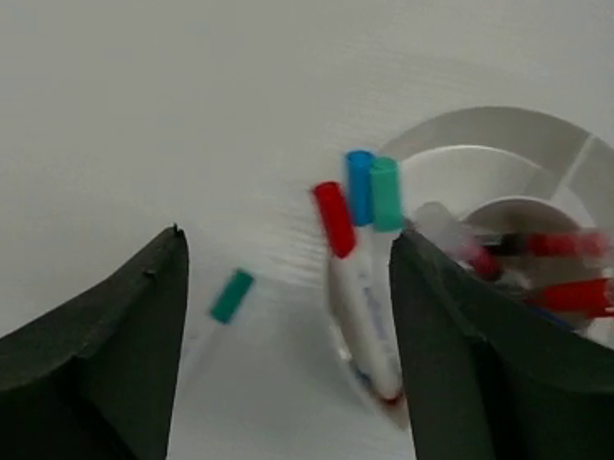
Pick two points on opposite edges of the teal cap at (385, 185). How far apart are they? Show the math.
True size ~ 3.0 cm
Edges: (383, 157), (389, 231)
Apparent size = sqrt((389 - 383)**2 + (231 - 157)**2) = 74 px
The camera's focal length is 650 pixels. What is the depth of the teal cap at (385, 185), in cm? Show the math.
Distance = focal length * true size / apparent size = 650 * 3.0 / 74 = 26.4 cm
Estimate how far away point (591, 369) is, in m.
0.069
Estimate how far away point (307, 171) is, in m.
0.369
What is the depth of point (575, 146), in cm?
28.0
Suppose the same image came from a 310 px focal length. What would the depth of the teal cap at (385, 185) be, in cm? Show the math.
Distance = focal length * true size / apparent size = 310 * 3.0 / 74 = 12.6 cm
